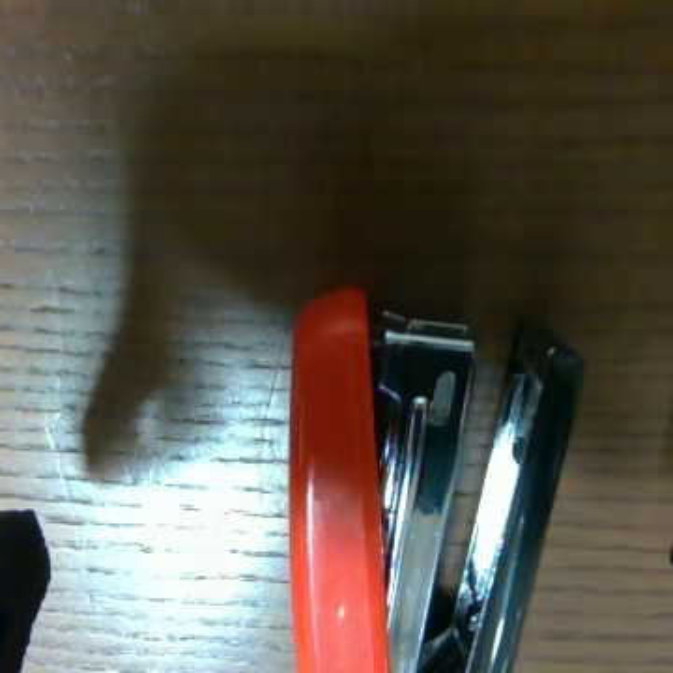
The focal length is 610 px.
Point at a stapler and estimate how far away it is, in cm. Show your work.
Pixel: (384, 367)
Endpoints: (290, 479), (555, 486)
Size in the image = √((555 - 290)² + (486 - 479)²) = 265 px
Real size ≈ 3.9 cm
Depth = focal length · real size / size in the image = 610 · 3.9 / 265 = 9.0 cm
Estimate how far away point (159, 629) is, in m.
0.124
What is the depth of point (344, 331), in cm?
8.3
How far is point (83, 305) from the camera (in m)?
0.102
